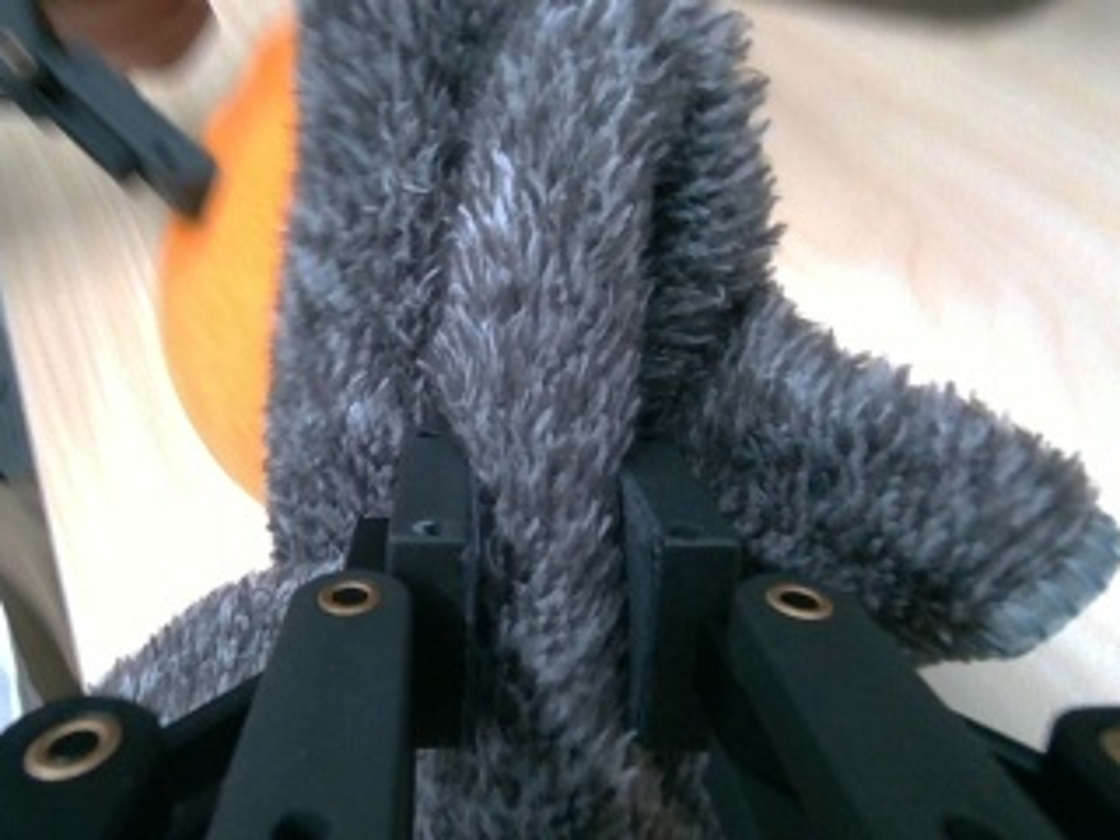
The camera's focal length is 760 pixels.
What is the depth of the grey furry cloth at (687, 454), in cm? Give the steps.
True size: about 9.6 cm
Edge pixels: (278, 335), (1108, 578)
Apparent size = sqrt((1108 - 278)^2 + (578 - 335)^2) = 865 px
Depth = focal length * true size / apparent size = 760 * 9.6 / 865 = 8.4 cm
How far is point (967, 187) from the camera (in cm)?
20.6
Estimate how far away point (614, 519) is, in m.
0.082
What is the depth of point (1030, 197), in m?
0.200
